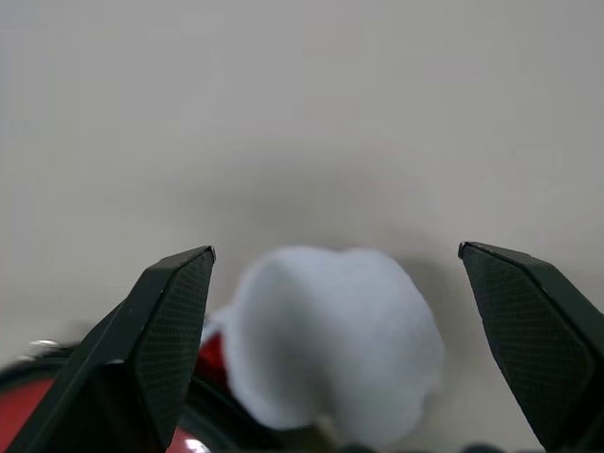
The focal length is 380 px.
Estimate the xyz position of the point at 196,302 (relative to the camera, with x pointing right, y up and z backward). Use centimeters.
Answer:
(-2.5, -1.8, -8.9)

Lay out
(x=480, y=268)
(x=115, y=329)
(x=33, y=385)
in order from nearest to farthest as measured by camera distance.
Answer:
(x=115, y=329), (x=480, y=268), (x=33, y=385)

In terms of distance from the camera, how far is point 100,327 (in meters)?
0.07

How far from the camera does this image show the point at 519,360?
0.08 metres

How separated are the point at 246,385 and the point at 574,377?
83 millimetres

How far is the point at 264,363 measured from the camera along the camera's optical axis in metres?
0.11

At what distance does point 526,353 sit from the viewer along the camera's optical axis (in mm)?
75

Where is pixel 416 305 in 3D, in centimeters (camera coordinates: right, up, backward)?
(3.5, -2.4, -11.5)

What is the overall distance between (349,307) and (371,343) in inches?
0.47

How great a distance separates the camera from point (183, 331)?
0.257ft

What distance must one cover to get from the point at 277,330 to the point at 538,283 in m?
0.07

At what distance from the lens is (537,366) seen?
71 mm

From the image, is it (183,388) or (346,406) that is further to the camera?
(346,406)

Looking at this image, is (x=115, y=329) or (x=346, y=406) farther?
(x=346, y=406)

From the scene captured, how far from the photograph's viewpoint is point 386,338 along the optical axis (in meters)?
0.11

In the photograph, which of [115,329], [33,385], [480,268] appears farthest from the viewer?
[33,385]

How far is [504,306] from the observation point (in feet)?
0.27

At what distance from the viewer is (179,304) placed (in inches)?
3.01

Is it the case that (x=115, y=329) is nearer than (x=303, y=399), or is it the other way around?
(x=115, y=329)

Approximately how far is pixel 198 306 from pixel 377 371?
0.06 metres

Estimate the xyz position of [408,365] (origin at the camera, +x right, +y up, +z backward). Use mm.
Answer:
(31, -40, -110)

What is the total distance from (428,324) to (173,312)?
3.00 inches
